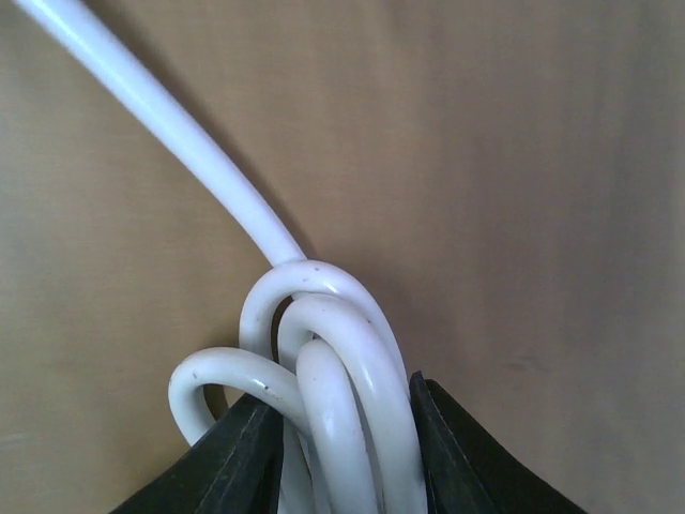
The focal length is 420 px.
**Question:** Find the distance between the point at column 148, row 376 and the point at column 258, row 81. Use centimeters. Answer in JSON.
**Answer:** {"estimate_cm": 6.7}

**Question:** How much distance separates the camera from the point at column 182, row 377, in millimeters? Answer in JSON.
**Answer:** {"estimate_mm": 86}

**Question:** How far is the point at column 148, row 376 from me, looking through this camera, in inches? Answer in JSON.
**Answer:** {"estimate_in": 3.6}

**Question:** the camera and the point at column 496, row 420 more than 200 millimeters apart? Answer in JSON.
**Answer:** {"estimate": false}

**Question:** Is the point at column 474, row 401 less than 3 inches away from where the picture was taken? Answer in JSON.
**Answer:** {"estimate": false}

